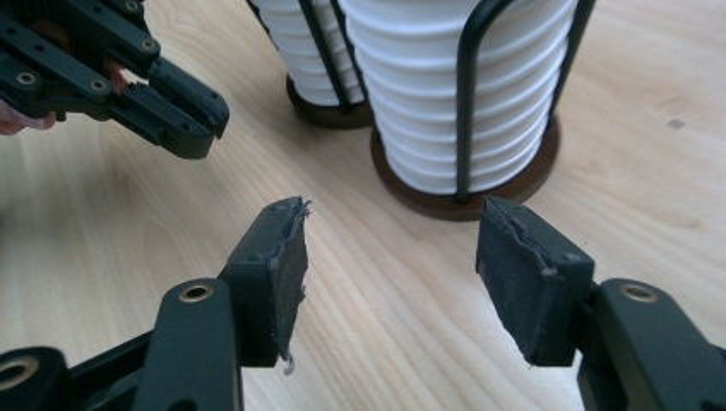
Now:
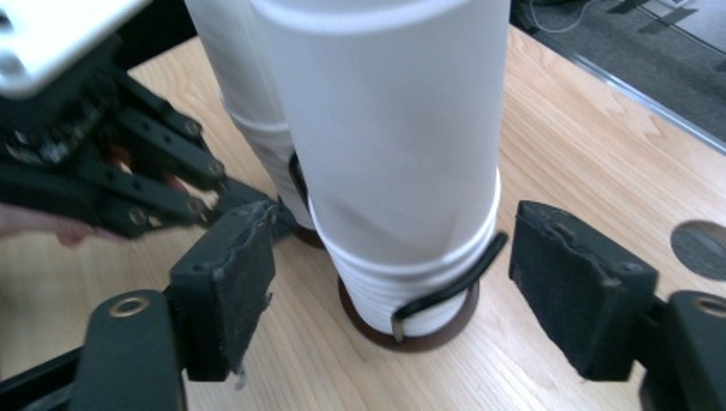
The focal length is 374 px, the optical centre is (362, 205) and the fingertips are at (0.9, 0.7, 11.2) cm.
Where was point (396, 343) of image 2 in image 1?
[459, 203]
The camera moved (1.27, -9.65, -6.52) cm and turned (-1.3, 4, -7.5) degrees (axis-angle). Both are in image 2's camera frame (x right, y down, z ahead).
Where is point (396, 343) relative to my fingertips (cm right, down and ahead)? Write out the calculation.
Same point in image 1: (459, 203)
Lens distortion: small
With the camera's turn undone = (459, 203) rotated by (1.3, -4, 7.5) degrees = (432, 205)
Disparity in y = 205 − 343 = -138 px
Pixels from centre = 205 − 205 = 0 px
Depth = (focal length × move down − pixels from centre × move ahead) / disparity = (374 × (-9.65) − 0 × (-6.52)) / (-138) = (-3609.1 − 0) / (-138) = -3609.1 / (-138) = 26.2 cm
Right of the camera = (x − centre x) × depth / focal length = (396 − 362) × 26.2 / 374 = 2.4 cm
Down from the camera = (y − centre y) × depth / focal length = (343 − 205) × 26.2 / 374 = 9.7 cm
From the fingertips = (right, down, depth) − fingertips = (2.4, 9.7, 26.2) − (0.9, 0.7, 11.2) = (1.5, 9.0, 15.0) cm
If I closed now, would that point be between the fingertips? no
